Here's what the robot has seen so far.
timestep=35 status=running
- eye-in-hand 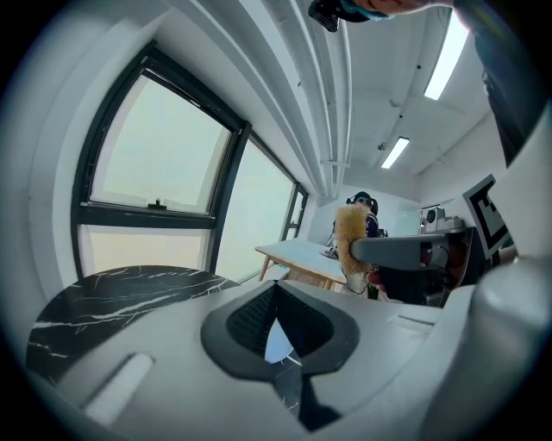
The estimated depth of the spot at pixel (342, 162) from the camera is 160.7 centimeters.
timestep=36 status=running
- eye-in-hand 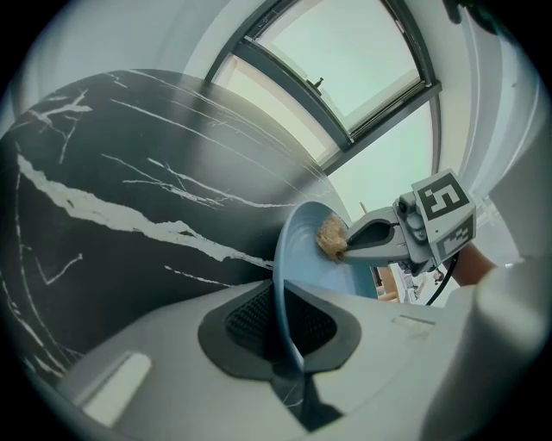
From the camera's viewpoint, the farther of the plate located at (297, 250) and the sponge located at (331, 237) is the sponge.
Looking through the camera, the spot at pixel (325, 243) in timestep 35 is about 344.5 centimeters away.
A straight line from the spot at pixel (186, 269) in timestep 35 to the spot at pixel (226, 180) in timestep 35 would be 70.8 centimeters long.
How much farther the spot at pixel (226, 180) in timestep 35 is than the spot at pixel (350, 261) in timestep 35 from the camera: 84.3 centimeters.
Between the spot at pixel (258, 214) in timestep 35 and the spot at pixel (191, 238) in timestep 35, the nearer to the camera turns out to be the spot at pixel (191, 238) in timestep 35.
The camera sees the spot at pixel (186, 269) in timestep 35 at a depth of 54.6 centimeters.
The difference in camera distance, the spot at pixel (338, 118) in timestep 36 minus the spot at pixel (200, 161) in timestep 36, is 55.6 centimeters.
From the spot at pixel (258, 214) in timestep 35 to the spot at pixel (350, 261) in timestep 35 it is 157.6 centimeters.
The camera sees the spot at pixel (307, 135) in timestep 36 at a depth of 76.2 centimeters.
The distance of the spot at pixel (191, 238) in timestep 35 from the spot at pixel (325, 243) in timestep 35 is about 330.4 centimeters.
